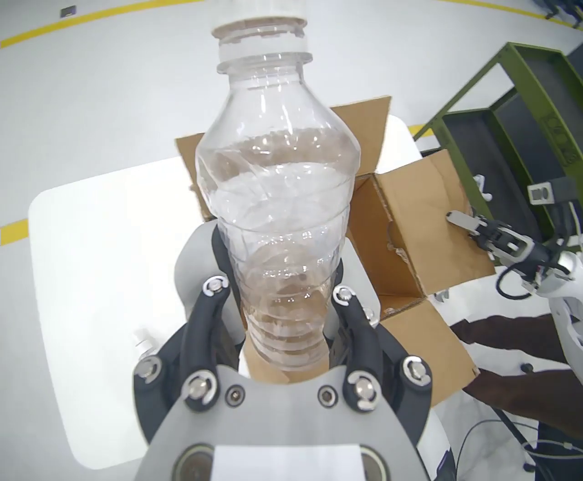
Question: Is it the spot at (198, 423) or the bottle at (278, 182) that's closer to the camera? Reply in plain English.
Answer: That would be the spot at (198, 423).

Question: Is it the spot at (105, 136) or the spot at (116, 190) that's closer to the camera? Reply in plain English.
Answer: That would be the spot at (116, 190).

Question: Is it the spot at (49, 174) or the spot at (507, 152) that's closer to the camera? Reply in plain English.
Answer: That would be the spot at (507, 152).

